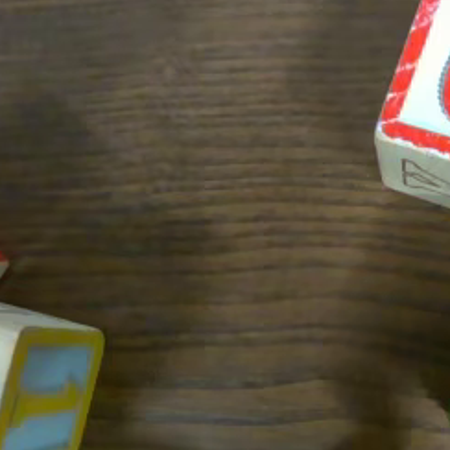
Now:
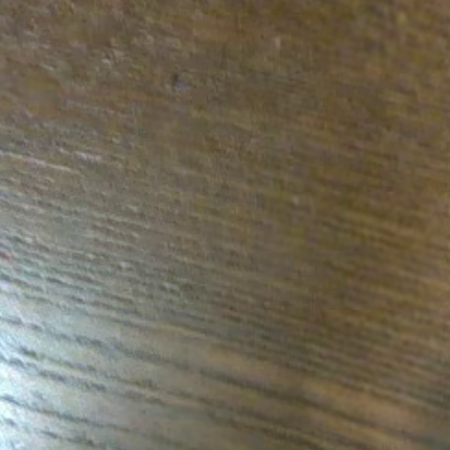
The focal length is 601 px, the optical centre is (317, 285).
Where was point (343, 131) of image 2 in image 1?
out of view
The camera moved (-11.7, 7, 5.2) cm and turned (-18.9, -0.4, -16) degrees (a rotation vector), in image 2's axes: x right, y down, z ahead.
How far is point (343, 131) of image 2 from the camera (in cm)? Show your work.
Same point in image 1: out of view, so can't triangulate
Depth by eye: about 10.5 cm
